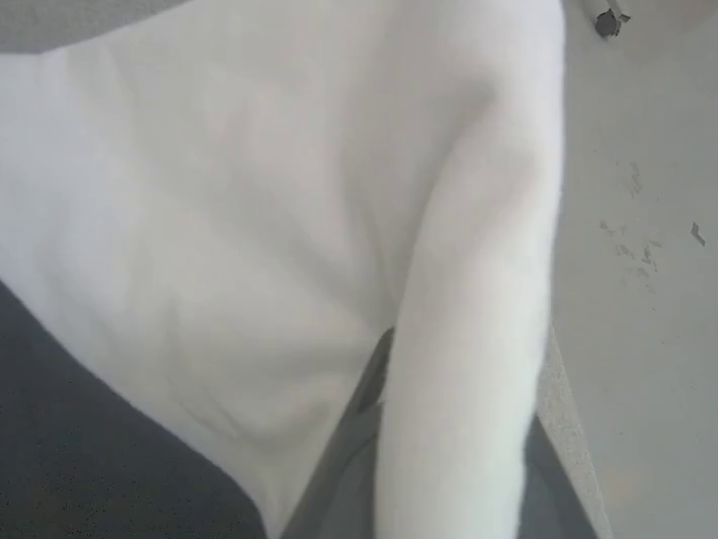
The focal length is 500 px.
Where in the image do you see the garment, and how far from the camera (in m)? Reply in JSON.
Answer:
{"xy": [179, 217], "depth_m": 0.144}

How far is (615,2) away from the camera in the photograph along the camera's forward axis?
3.857ft

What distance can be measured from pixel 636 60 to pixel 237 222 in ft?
4.877

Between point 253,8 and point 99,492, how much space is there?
5.37 inches

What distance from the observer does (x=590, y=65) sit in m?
1.177

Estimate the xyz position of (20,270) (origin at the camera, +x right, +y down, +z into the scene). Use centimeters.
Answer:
(-8.6, 0.0, 13.8)

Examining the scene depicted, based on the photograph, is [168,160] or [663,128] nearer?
[168,160]

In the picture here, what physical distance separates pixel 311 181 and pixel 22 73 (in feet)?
0.278

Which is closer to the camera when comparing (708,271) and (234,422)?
(234,422)

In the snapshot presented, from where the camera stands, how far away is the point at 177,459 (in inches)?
5.68

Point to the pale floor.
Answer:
[685, 288]

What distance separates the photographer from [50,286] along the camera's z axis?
0.138 m

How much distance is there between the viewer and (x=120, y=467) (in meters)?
0.138

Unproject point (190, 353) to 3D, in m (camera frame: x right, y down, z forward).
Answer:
(-0.043, 0.022, 0.134)

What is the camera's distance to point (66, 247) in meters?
0.139

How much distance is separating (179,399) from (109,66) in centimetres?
9.5

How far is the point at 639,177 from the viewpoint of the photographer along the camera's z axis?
1120mm

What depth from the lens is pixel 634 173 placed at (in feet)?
3.669
